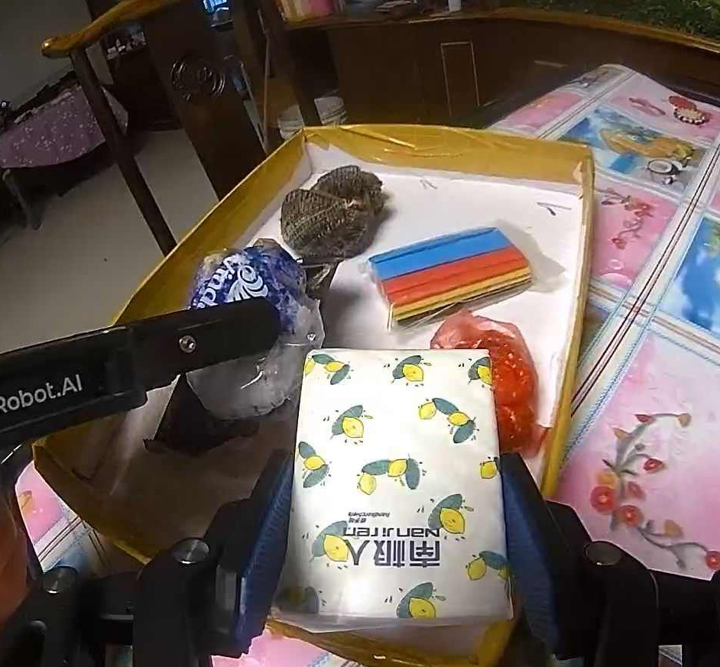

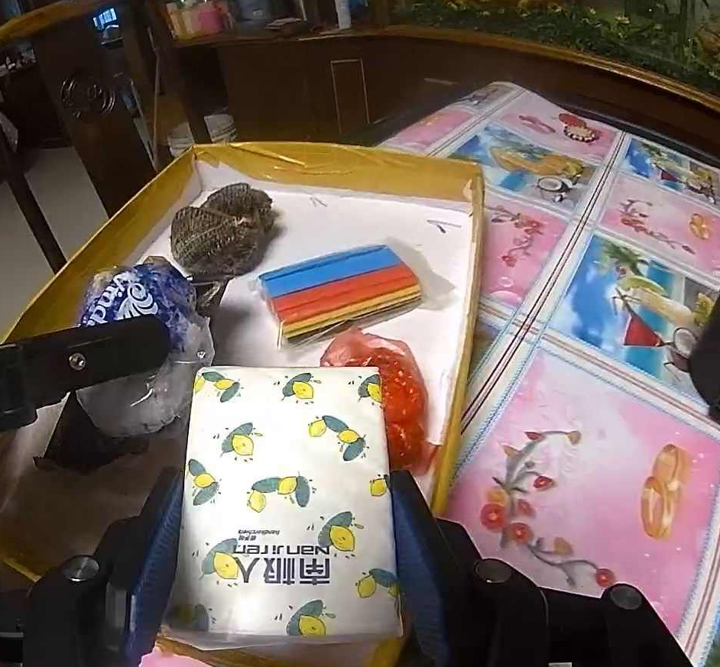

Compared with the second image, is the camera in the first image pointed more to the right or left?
left
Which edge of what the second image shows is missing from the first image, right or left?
right
